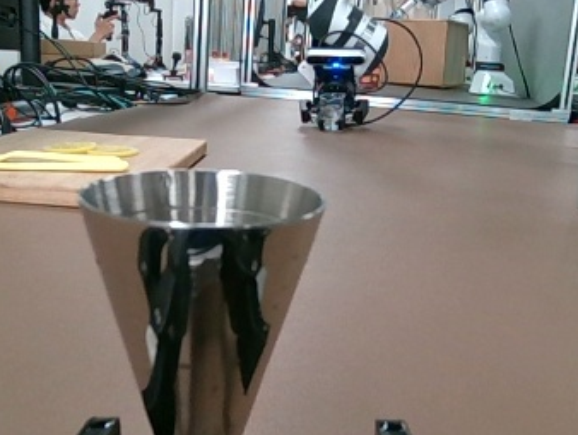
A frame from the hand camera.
> Estimate the true distance between pixel (440, 307) and pixel (387, 286). A rough figure will do.
Somewhere around 4 centimeters.
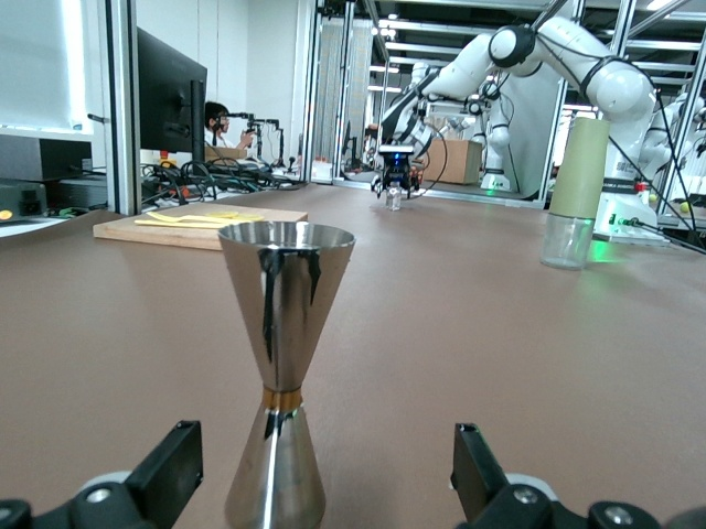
> Estimate the true distance between pixel (532, 45) and pixel (419, 243). A rough figure will do.
Somewhere around 63 centimeters.
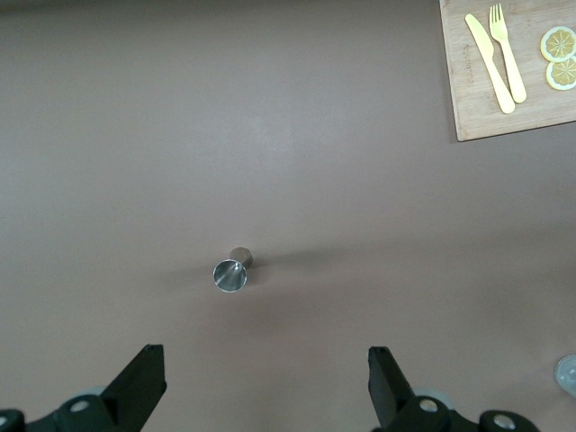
> Estimate the true distance between pixel (146, 40) and pixel (114, 264). A rough figure will do.
Somewhere around 38 centimeters.
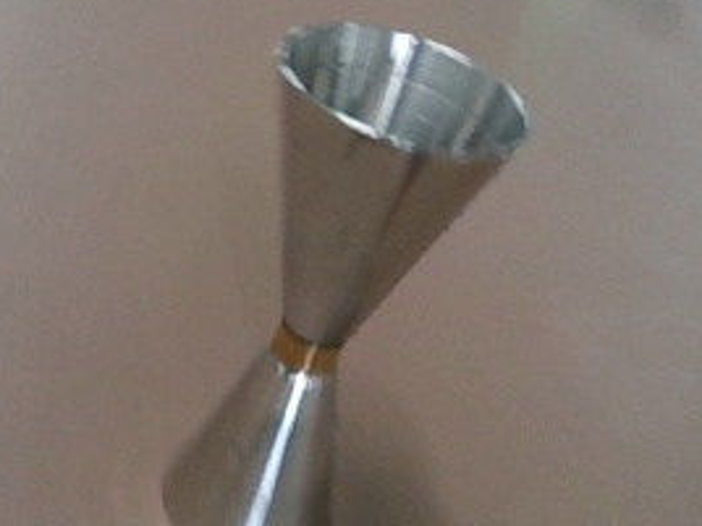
> Estimate the true distance between pixel (454, 516) and pixel (247, 150). A rough figure will do.
Somewhere around 17 centimeters.
